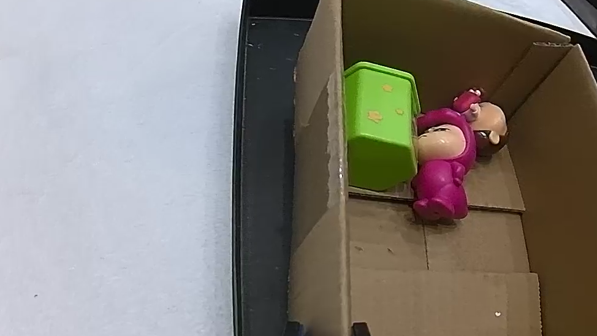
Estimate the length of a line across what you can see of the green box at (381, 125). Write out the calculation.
Physical size ≈ 6.7 cm
Opposite edges: (380, 65), (384, 188)
Size in pixels = √((384 - 380)² + (188 - 65)²) = 123 px
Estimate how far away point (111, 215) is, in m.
0.236
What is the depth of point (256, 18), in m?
0.320
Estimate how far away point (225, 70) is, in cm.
29.4
